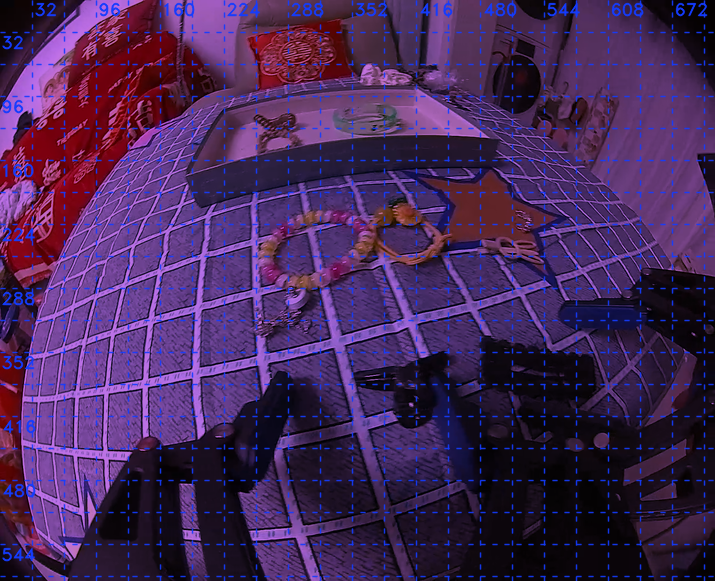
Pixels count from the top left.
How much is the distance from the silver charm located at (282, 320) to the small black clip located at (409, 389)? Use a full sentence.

The silver charm located at (282, 320) and the small black clip located at (409, 389) sit about 7.5cm from each other.

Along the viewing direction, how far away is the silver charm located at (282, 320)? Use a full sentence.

The depth at the silver charm located at (282, 320) is 14.2cm.

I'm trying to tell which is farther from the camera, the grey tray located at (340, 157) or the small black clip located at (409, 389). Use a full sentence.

Comparing the grey tray located at (340, 157) with the small black clip located at (409, 389), the object at greater depth is the grey tray.

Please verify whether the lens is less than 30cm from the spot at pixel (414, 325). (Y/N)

Y

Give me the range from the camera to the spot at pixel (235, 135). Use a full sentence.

The camera is separated from the spot at pixel (235, 135) by 27.9cm.

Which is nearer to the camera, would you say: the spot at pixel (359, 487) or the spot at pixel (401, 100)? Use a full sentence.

Between the spot at pixel (359, 487) and the spot at pixel (401, 100), the lens is nearest to the spot at pixel (359, 487).

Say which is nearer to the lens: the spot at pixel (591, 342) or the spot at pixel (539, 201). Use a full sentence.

When the spot at pixel (591, 342) and the spot at pixel (539, 201) are compared by distance to the camera, the closer is the spot at pixel (591, 342).

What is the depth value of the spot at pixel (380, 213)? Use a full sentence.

The distance between the lens and the spot at pixel (380, 213) is 17.6cm.

